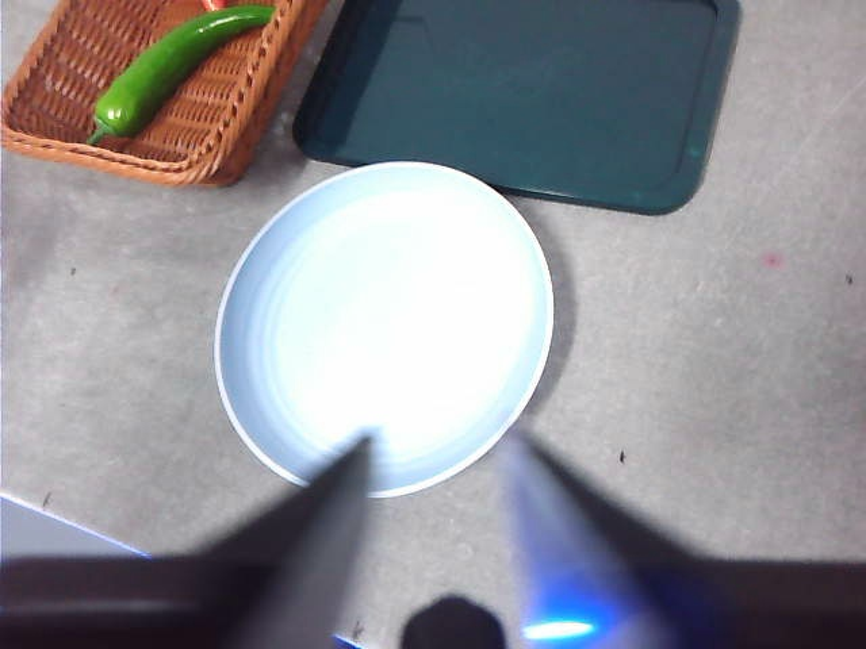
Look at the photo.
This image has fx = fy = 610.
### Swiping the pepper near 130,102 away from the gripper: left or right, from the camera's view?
left

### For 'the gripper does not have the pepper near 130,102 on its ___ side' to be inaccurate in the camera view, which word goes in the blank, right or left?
left

